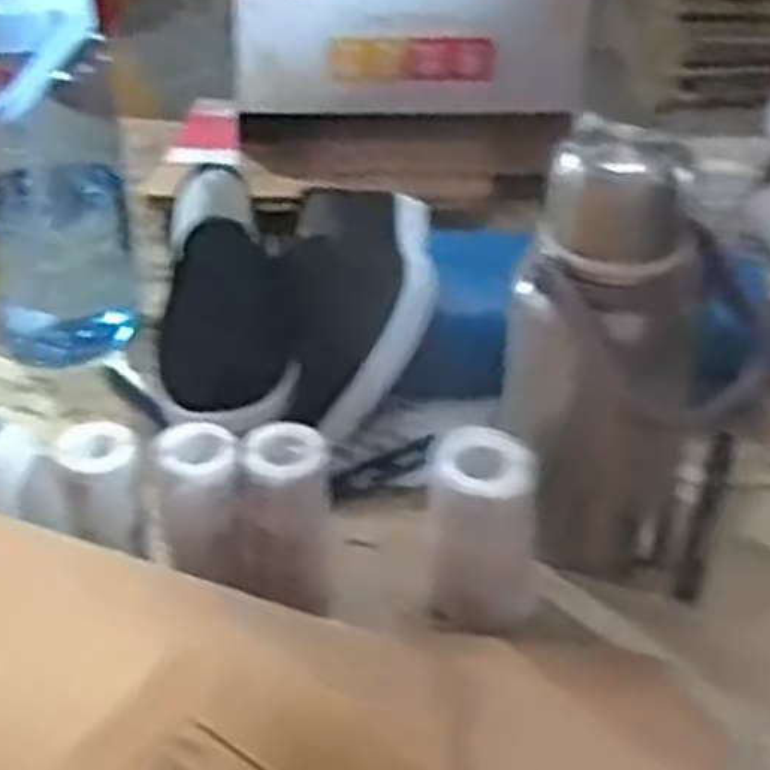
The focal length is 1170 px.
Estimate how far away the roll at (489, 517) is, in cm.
60.7
